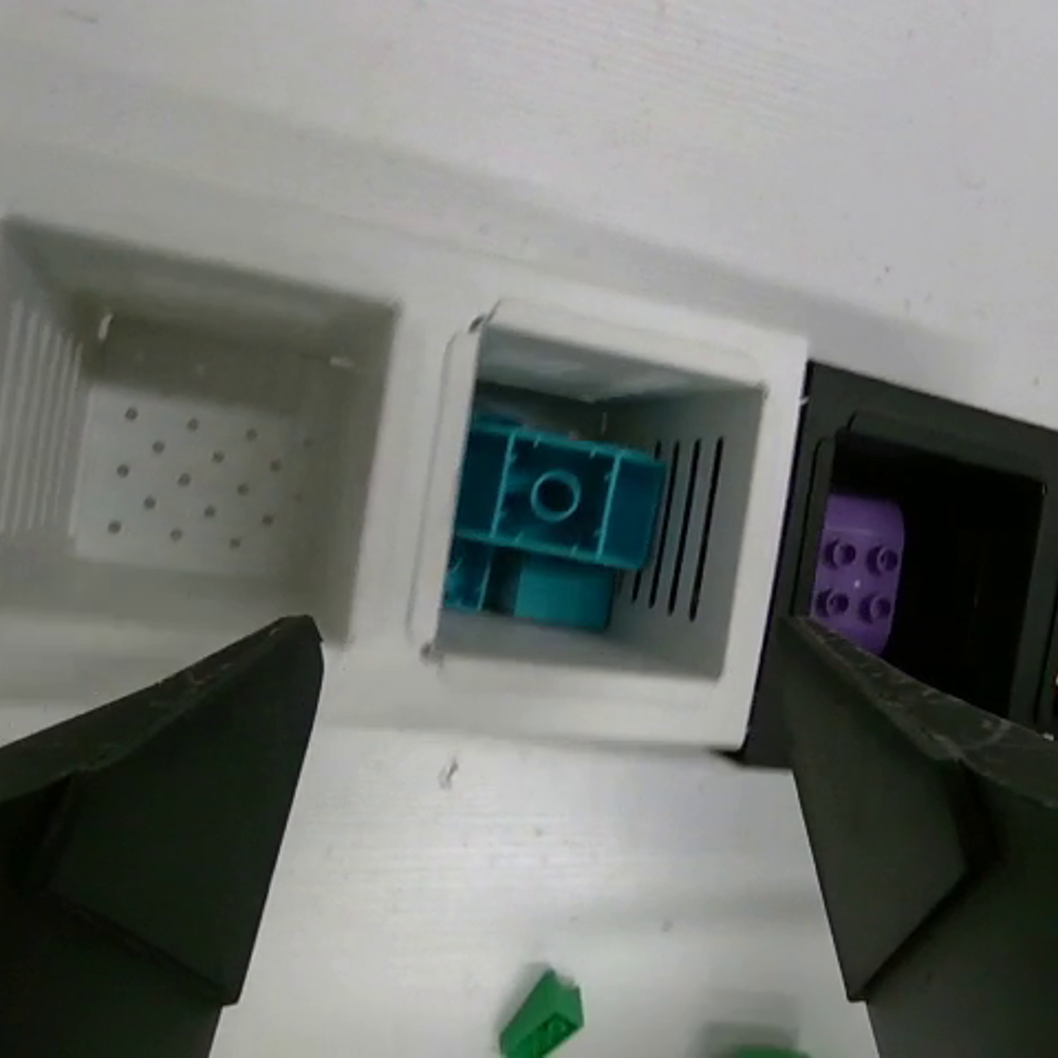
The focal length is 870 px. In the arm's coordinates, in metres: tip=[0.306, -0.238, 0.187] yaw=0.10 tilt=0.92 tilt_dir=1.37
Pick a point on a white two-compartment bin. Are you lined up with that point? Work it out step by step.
White two-compartment bin: at (184, 402)
Going straight down, the gripper lands at: (386, 574)
Offset right in the picture ≈ -0.066 m
Offset up in the picture ≈ 0.057 m
Picture right, in the arm's axes = (cos(yaw), sin(yaw)) = (cos(0.10), sin(0.10)) = (0.995, 0.100)
Picture up, in the arm's axes = (-sin(yaw), cos(yaw)) = (-0.100, 0.995)
Move = offset right × picture right + offset up × picture up = -0.066 × (0.995, 0.100) + 0.057 × (-0.100, 0.995) = (-0.071, 0.050) m
New position = tip + move = (0.306, -0.238) + (-0.071, 0.050) = (0.235, -0.188) m
Length of the move = √((-0.071)² + 0.050²) = 0.087 m
Lined up (within 0.02 m)? 0.087 ≥ 0.02, so no
